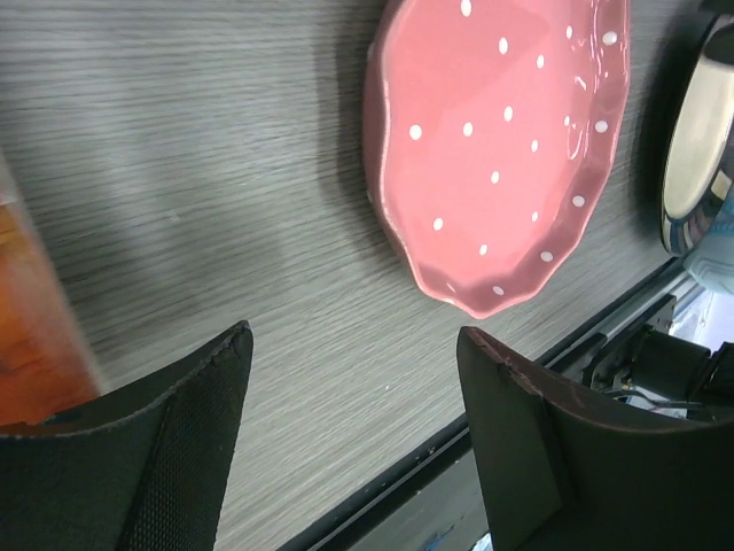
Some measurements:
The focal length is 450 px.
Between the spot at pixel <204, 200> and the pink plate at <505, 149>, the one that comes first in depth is the spot at pixel <204, 200>.
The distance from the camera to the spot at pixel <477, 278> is 24.6 cm.
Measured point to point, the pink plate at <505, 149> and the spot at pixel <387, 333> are 11.2 cm apart.
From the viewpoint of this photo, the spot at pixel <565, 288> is 34.6 cm away.
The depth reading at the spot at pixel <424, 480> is 29.6 cm.
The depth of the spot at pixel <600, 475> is 6.4 cm.
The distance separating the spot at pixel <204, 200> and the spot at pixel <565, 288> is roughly 28.8 cm.
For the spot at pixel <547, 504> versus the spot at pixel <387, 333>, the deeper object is the spot at pixel <387, 333>.
